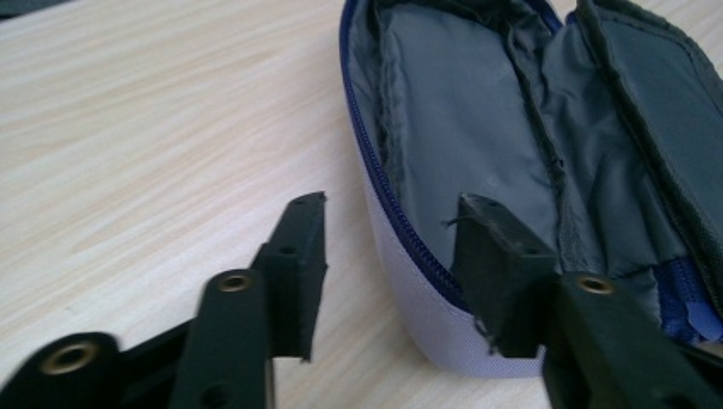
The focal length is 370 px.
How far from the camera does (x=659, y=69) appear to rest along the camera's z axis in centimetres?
19.4

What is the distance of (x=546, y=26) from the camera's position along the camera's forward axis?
23.6 centimetres

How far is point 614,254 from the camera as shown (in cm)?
16.3

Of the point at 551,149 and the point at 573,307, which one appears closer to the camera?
the point at 573,307

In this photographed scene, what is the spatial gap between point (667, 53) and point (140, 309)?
0.295 m

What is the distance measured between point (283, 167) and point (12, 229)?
0.421 ft

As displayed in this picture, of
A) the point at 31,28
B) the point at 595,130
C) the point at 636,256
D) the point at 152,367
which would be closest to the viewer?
the point at 152,367

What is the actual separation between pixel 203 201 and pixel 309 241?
0.408 ft

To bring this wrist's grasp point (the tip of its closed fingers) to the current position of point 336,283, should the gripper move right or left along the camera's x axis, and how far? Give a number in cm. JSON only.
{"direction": "left", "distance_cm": 2.1}

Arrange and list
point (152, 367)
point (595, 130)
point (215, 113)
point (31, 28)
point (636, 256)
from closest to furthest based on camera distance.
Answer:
point (152, 367), point (636, 256), point (595, 130), point (215, 113), point (31, 28)

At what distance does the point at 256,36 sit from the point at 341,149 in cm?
10.8

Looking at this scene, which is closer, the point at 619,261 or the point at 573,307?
the point at 573,307

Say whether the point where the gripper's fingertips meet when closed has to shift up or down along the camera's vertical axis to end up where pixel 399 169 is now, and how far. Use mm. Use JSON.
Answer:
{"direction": "up", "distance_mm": 25}

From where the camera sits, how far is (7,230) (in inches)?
6.74

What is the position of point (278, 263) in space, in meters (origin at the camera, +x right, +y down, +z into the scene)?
(-0.016, 0.012, 0.073)

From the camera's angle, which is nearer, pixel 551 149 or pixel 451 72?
pixel 551 149

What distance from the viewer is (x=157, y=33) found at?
9.47 inches

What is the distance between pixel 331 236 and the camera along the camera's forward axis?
178mm

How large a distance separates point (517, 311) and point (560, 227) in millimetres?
122

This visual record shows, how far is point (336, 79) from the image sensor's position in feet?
0.753

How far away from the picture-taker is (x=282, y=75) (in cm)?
22.7

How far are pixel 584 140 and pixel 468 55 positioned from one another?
8.7 centimetres

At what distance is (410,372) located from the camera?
151 millimetres

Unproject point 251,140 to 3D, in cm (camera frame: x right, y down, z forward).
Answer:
(-6.0, -3.5, 20.3)

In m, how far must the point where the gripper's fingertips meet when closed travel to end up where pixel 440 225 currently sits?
0.069

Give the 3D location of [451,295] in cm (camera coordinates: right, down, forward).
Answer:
(2.4, 2.4, 9.8)

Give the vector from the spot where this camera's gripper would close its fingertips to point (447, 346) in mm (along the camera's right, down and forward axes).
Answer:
(22, 45, 23)
